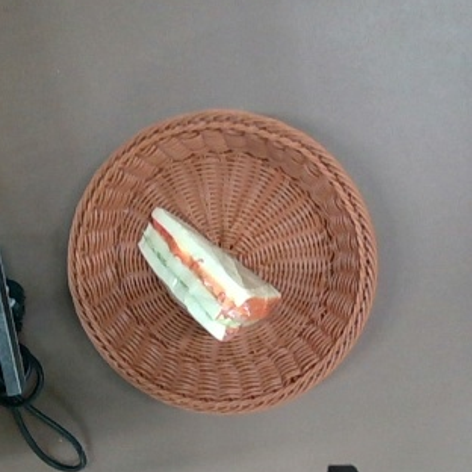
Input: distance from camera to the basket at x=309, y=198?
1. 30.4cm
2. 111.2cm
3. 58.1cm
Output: 3.
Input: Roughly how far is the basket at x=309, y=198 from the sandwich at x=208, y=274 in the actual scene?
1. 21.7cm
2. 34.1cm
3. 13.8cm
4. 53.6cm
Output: 3.
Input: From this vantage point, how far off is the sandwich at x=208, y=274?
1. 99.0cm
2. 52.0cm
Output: 2.
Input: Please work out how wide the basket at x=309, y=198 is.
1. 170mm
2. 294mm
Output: 2.
